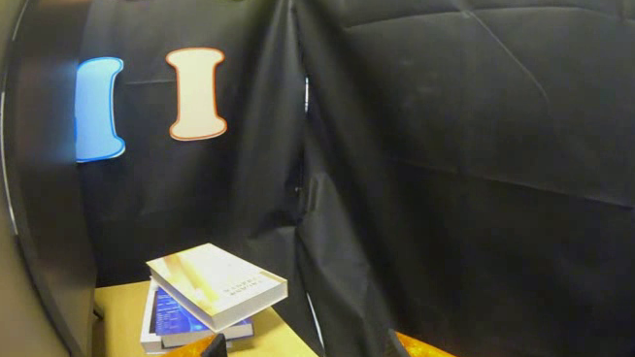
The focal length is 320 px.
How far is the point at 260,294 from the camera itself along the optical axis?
497 millimetres

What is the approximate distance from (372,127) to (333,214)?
0.311m

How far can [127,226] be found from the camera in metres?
0.681

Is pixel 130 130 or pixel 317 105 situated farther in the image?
pixel 317 105

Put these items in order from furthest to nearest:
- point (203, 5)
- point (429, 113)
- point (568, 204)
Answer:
point (203, 5)
point (429, 113)
point (568, 204)

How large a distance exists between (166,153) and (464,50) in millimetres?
728

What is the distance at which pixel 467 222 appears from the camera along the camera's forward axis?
53.0cm

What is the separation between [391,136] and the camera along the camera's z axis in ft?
2.130

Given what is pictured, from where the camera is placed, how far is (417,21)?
1.800 ft

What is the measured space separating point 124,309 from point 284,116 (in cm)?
71.2

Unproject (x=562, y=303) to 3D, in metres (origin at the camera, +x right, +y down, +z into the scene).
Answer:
(0.444, 0.232, 0.380)

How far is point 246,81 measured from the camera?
33.60 inches

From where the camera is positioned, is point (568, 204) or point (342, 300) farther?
point (342, 300)

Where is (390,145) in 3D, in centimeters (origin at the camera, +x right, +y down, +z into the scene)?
(15.8, -8.4, 65.5)

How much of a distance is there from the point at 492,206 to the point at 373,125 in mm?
330

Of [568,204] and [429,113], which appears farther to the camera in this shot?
[429,113]

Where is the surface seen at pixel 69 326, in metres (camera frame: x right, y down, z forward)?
(-0.290, 0.185, 0.233)

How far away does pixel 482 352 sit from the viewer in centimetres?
49.7

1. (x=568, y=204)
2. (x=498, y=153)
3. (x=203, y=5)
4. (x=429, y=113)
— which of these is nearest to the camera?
(x=568, y=204)

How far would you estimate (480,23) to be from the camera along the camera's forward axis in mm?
450

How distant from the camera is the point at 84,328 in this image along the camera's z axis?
28.7cm

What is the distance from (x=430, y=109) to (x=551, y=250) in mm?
369

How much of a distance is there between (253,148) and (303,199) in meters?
0.224
